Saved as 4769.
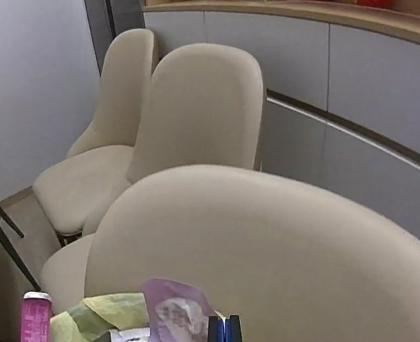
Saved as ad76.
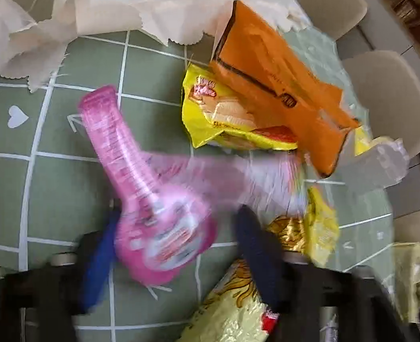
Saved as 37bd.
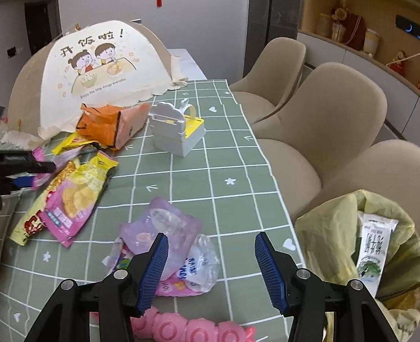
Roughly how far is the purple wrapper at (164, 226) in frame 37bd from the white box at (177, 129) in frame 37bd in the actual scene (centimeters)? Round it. 12 cm
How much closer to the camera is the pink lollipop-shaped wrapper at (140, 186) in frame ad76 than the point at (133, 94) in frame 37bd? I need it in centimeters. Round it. 31 cm
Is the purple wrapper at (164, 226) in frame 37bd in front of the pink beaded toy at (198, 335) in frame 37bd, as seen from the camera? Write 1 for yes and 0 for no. 0
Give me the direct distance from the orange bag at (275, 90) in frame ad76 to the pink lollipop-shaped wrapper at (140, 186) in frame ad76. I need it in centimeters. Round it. 11 cm
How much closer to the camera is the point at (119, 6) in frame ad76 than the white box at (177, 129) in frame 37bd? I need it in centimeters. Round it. 13 cm
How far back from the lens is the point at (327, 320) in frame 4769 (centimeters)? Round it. 21 cm
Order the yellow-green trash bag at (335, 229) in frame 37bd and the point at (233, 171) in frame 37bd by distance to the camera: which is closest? the yellow-green trash bag at (335, 229) in frame 37bd
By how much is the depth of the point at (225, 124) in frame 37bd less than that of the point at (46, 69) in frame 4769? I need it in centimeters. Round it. 150 cm
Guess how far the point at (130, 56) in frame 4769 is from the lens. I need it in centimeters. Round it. 116 cm
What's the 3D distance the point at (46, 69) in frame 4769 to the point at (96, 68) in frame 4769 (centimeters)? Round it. 31 cm
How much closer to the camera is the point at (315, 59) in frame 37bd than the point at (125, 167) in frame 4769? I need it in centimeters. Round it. 41 cm
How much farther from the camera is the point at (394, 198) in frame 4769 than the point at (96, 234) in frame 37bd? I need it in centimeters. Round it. 38 cm
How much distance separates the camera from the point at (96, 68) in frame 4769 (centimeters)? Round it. 201 cm
